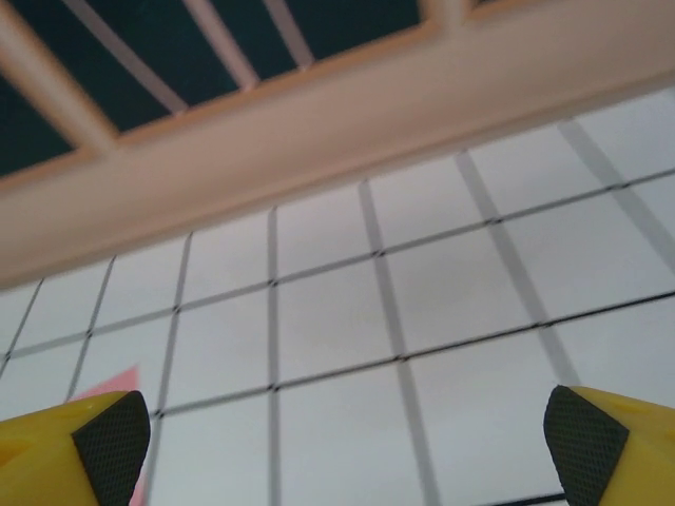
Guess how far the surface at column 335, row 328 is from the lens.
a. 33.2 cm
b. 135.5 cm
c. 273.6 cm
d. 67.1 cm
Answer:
a. 33.2 cm
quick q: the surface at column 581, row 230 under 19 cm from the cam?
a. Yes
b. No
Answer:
b. No
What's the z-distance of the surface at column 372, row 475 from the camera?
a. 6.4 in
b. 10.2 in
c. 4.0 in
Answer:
b. 10.2 in
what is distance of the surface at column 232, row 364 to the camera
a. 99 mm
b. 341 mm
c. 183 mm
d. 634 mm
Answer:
b. 341 mm
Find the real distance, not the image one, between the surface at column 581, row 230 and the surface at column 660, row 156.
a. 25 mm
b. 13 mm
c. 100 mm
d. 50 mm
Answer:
c. 100 mm
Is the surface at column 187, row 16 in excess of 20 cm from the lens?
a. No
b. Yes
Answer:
b. Yes
